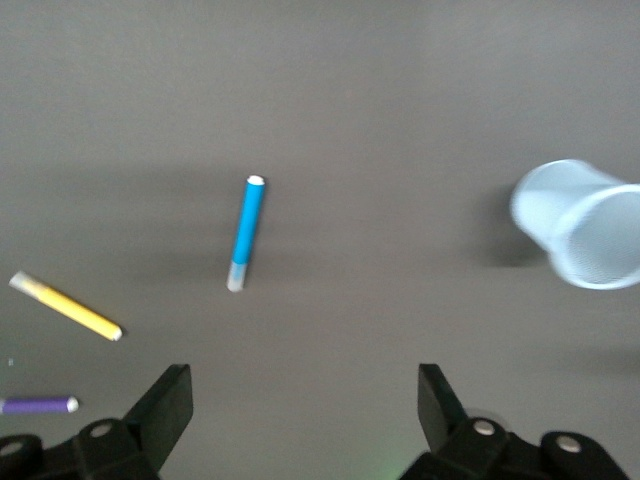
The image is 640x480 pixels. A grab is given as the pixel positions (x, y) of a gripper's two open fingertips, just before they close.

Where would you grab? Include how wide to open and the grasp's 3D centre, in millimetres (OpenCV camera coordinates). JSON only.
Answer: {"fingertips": [[229, 226], [264, 235]], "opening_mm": 38, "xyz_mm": [-80, -11, 411]}

